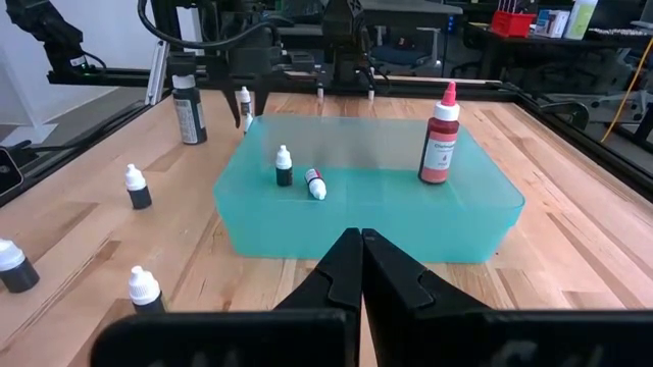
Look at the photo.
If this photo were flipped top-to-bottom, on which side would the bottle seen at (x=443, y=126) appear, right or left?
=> right
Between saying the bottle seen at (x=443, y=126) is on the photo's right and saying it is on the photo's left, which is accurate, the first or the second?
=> the first
